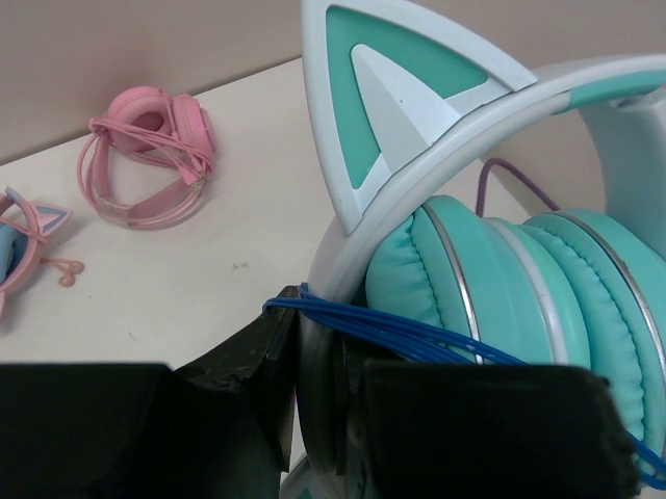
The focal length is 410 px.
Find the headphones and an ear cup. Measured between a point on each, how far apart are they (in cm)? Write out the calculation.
Headphones: at (158, 129), depth ≈ 60.1 cm
Ear cup: at (190, 119), depth ≈ 58.4 cm
Offset in the image plane ≈ 5.5 cm
Depth offset = 60.1 − 58.4 = 1.7 cm
Distance = √(offset in the image plane² + depth offset²) = √(5.5² + 1.7²) = 5.8 cm
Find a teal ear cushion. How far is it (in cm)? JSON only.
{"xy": [622, 352], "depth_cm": 9.3}
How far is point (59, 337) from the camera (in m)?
0.515
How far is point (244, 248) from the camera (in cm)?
63.4
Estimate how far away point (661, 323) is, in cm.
9.3
